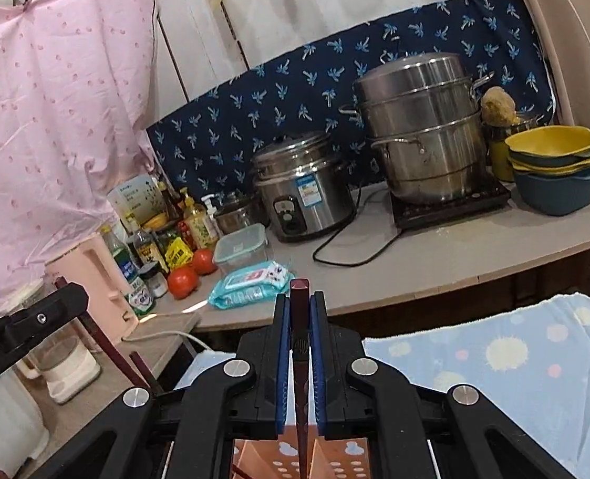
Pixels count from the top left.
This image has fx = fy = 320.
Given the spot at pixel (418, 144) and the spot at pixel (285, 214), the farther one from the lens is the spot at pixel (285, 214).
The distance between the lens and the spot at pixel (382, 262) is 64 centimeters.
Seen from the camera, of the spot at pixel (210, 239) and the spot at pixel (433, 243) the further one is the spot at pixel (210, 239).
